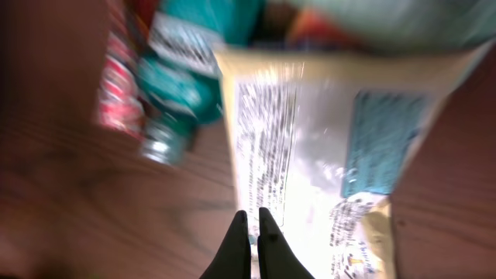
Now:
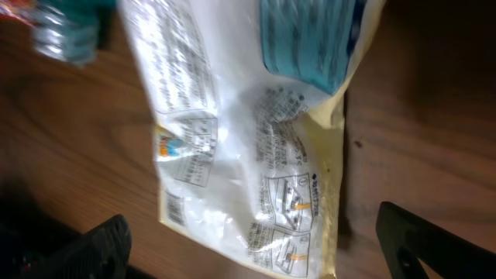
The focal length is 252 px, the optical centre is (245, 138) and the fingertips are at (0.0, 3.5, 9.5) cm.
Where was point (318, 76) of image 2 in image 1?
[383, 187]
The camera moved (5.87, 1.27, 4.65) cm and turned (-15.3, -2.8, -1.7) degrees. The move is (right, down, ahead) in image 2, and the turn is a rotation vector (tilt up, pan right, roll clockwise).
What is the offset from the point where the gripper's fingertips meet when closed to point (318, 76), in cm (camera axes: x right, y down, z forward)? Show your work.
In image 1: (383, 187)
Lens distortion: small
With the camera's turn undone = (383, 187) rotated by (15.3, 2.8, 1.7) degrees = (396, 124)
Parallax in x = 396 - 318 = 78 px
Pixels from centre = 396 - 245 = 151 px
Depth = (focal length × move right - pixels from centre × move ahead) / parallax = (252 × 5.87 - 151 × 4.65) / 78 = (1479.24 - 702.15) / 78 = 777.09 / 78 = 10.0 cm
Right of the camera = (x - centre x) × depth / focal length = (318 - 245) × 10.0 / 252 = 2.9 cm
Down from the camera = (y - centre y) × depth / focal length = (76 - 138) × 10.0 / 252 = -2.5 cm
Offset = (right, down, depth) - fingertips = (2.9, -2.5, 10.0) - (0.0, 3.5, 9.5) = (2.9, -6.0, 0.5) cm
Between the fingers? no
